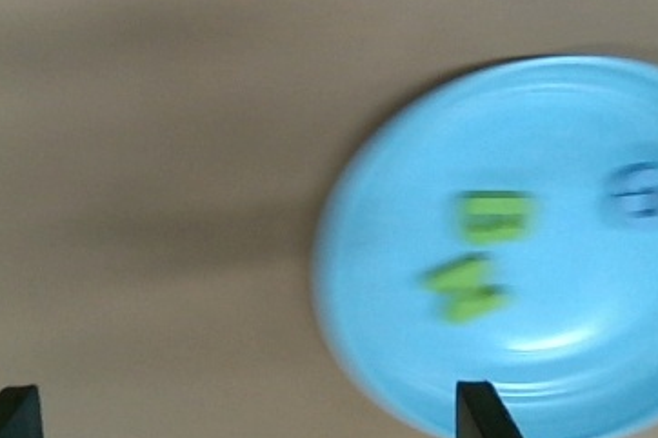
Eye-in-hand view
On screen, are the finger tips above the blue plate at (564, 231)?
no
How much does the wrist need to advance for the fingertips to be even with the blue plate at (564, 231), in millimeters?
156
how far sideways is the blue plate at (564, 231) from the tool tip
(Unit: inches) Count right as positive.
5.3
